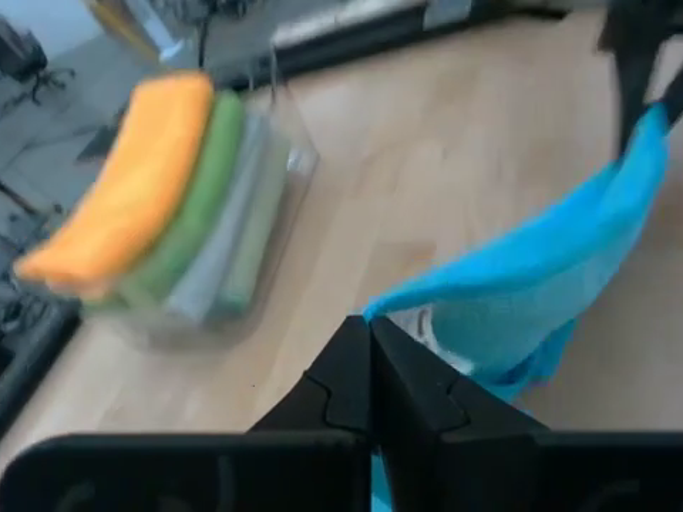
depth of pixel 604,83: 35.5 cm
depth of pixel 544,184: 31.8 cm
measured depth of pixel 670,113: 24.0 cm
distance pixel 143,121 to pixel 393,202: 21.4 cm
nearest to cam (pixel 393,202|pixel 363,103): pixel 393,202
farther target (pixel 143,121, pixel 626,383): pixel 143,121
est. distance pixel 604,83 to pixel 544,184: 11.0 cm
